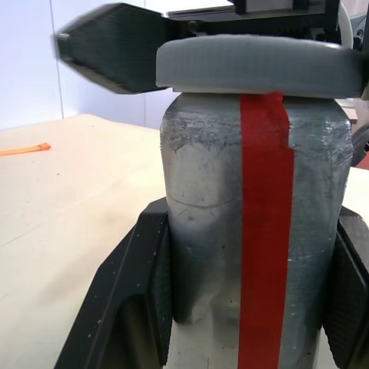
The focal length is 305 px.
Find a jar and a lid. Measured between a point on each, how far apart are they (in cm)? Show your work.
Jar: pixel (251, 231), depth ≈ 6.2 cm
Lid: pixel (259, 65), depth ≈ 5.9 cm
Difference in the image plane ≈ 3.3 cm
Depth difference = 6.2 − 5.9 = 0.3 cm
Distance = √(difference in the image plane² + depth difference²) = √(3.3² + 0.3²) = 3.3 cm
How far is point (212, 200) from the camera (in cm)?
6.3
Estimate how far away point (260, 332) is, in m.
0.068
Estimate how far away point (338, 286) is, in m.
0.068
